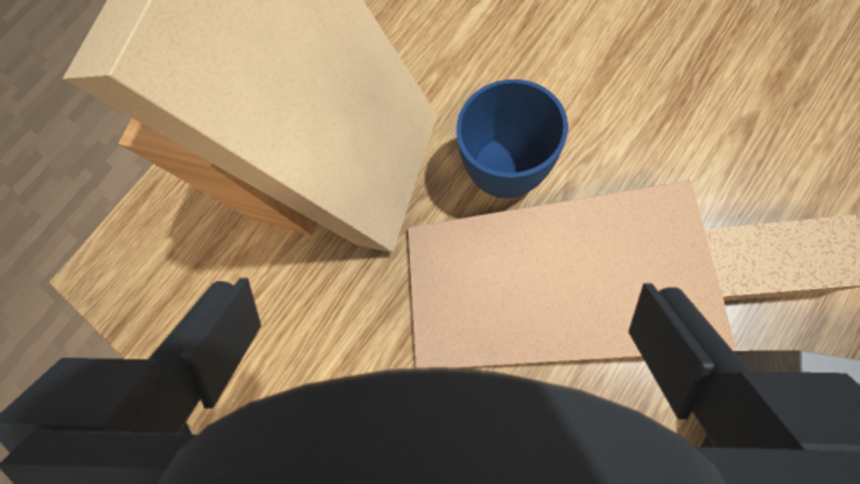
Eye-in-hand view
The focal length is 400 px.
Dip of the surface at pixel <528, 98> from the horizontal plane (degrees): 88 degrees
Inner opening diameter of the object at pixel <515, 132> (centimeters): 6.2 cm
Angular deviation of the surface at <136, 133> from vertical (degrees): 90 degrees
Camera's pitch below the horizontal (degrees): 73 degrees
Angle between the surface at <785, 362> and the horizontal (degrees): 90 degrees
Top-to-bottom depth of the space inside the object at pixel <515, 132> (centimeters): 5.5 cm
